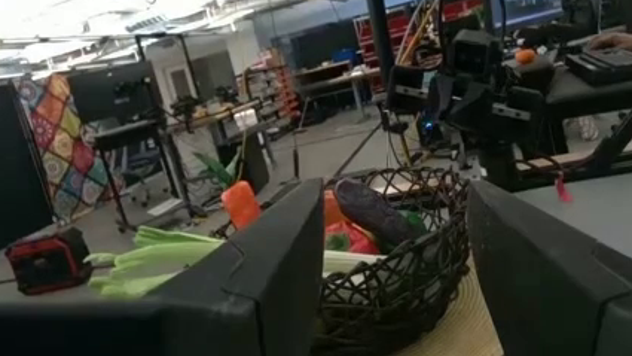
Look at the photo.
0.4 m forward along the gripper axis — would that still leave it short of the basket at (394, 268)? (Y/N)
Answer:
N
